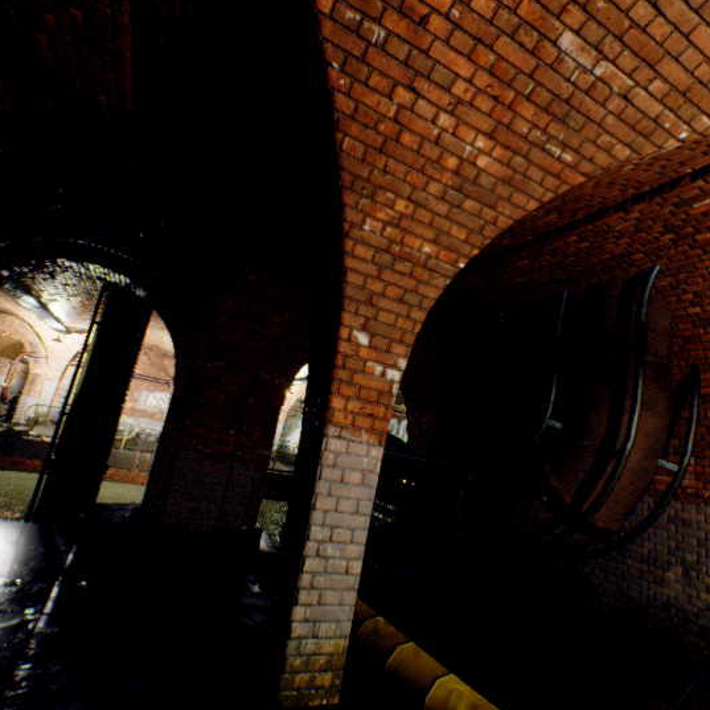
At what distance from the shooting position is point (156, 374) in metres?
20.4

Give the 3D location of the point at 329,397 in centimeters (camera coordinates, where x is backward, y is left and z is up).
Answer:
(-282, 17, -28)

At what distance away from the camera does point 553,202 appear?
12.2ft

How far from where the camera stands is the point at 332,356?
2893 mm

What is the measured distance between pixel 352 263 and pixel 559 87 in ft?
5.39

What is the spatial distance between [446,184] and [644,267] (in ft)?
10.9

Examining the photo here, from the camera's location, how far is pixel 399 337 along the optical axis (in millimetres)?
3045

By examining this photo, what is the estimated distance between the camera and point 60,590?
473cm

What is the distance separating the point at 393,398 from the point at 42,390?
20425 mm

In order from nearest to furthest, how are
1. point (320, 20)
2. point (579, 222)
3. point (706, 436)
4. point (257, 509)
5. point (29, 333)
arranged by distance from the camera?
point (320, 20)
point (579, 222)
point (706, 436)
point (257, 509)
point (29, 333)

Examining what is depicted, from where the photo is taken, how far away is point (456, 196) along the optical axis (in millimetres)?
2868

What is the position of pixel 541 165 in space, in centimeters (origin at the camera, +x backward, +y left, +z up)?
(-287, -128, 130)

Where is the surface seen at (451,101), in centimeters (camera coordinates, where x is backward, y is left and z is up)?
(-251, -58, 153)

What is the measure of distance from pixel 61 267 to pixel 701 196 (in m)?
8.26

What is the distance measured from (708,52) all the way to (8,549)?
887 centimetres

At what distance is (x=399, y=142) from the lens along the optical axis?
259 centimetres

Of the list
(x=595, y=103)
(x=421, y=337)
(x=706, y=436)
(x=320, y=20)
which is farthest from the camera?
(x=421, y=337)

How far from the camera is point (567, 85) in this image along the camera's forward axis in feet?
8.27

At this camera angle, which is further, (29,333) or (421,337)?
(29,333)

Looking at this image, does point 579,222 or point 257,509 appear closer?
point 579,222

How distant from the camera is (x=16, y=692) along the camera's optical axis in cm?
309

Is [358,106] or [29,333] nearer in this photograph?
[358,106]

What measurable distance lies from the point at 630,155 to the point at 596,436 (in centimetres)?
322
